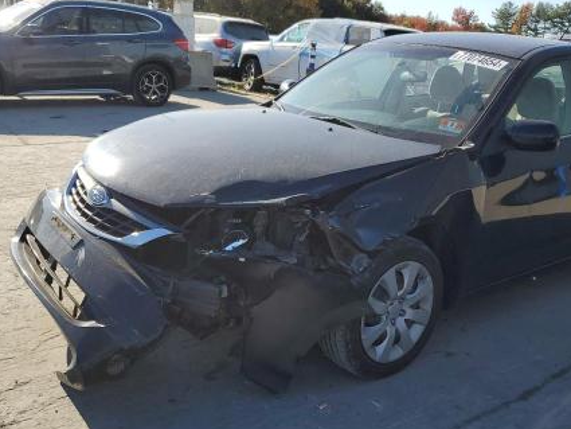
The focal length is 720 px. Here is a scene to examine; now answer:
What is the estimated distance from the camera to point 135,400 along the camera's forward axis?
3357 millimetres

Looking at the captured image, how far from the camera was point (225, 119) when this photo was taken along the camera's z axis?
426 centimetres

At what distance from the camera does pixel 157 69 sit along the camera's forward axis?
1208 centimetres

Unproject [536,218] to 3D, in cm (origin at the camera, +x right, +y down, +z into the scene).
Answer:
(154, 2, 434)

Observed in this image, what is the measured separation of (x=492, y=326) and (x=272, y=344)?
183 cm

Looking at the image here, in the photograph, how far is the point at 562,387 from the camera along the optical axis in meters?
3.72

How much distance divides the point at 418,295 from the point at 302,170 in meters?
0.93

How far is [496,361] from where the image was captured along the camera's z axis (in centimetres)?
397

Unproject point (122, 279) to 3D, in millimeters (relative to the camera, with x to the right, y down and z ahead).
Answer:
(-687, 274, 3072)

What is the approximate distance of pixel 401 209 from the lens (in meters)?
3.48

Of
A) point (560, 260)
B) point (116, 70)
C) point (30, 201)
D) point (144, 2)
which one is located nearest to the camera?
point (560, 260)

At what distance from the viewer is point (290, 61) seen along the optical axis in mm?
15238

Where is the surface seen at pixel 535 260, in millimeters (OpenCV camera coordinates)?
(1585, 289, 4485)

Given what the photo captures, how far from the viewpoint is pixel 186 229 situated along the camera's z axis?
3209 millimetres

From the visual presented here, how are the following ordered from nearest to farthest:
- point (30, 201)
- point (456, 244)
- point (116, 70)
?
point (456, 244) < point (30, 201) < point (116, 70)

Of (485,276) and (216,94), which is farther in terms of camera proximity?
(216,94)

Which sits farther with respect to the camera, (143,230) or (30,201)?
(30,201)

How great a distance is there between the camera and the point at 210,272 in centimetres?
318

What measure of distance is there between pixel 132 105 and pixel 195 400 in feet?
31.3

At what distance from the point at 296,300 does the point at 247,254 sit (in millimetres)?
294

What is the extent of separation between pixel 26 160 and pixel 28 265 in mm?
4301

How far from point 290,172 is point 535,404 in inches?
66.8

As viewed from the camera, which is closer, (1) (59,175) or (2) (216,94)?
(1) (59,175)
